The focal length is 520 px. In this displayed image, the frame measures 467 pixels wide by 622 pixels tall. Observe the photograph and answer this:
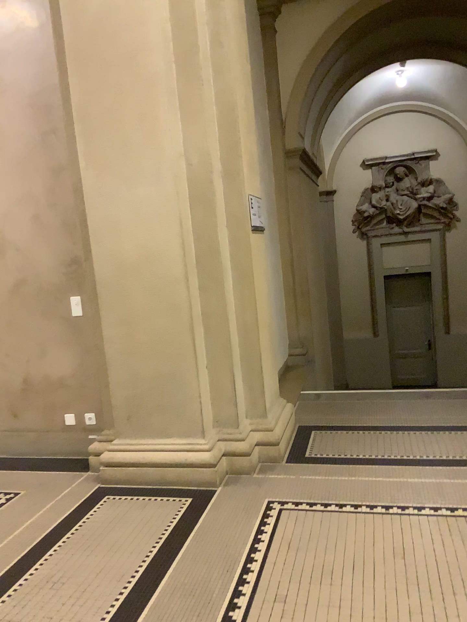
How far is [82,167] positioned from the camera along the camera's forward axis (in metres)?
3.28

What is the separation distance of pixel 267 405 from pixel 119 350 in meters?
1.15

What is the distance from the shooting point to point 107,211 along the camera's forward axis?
10.8 ft

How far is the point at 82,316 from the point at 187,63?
1.91 meters

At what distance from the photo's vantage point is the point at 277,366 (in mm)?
4094

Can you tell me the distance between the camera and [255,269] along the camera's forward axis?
140 inches

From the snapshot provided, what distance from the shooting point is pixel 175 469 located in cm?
332

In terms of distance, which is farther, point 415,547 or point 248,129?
point 248,129

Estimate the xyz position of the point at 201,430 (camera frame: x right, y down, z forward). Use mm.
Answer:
(-200, 827, 3393)

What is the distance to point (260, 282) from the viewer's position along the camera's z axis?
3662 millimetres

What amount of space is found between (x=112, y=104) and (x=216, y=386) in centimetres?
191

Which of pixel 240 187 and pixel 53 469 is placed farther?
pixel 53 469

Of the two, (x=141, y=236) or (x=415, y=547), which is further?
(x=141, y=236)

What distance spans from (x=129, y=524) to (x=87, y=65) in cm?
273

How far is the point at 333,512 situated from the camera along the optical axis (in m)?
2.76

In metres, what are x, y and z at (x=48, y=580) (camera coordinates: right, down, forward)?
(-0.86, 1.29, 2.41)

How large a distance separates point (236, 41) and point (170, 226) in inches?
60.3

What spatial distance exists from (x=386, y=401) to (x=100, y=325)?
2591 mm

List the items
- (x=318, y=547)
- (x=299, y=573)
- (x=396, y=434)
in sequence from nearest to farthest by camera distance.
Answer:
(x=299, y=573) < (x=318, y=547) < (x=396, y=434)

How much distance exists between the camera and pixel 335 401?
474cm

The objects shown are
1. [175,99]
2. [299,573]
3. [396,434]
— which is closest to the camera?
[299,573]

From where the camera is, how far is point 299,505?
288 centimetres

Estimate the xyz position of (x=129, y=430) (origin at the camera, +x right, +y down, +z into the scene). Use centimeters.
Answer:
(-69, 83, 342)
